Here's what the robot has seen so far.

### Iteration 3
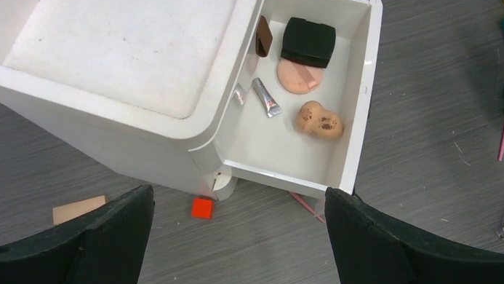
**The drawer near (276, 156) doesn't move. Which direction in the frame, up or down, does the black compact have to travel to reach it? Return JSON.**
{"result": "down"}


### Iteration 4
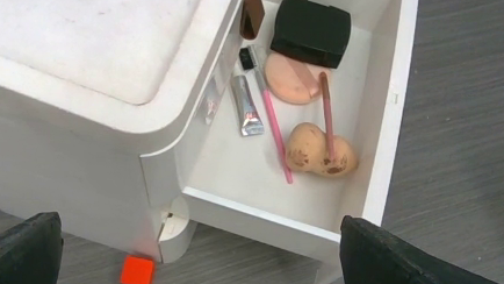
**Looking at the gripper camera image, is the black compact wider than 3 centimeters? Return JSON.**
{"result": true}

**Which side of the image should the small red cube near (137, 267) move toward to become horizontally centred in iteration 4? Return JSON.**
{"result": "right"}

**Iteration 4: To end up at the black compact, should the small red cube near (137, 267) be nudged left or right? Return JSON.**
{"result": "right"}

